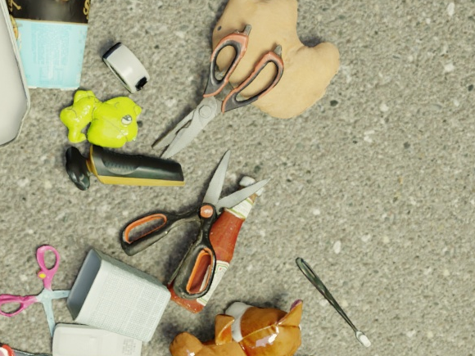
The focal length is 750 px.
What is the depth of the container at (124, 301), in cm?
102.6
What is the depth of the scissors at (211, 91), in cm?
100.6
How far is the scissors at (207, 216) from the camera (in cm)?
103.5
